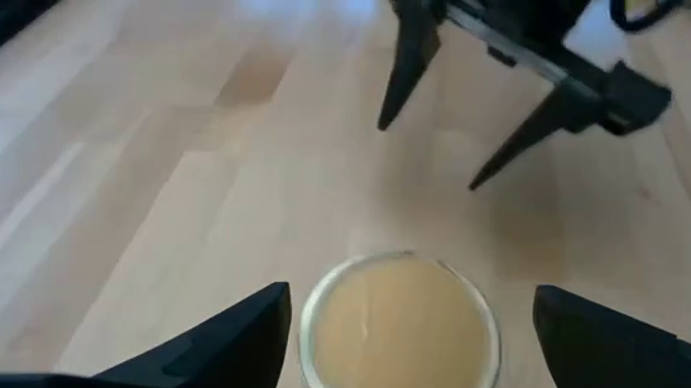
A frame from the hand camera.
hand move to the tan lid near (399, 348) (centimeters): left 0.0 / down 1.6 / forward 0.3
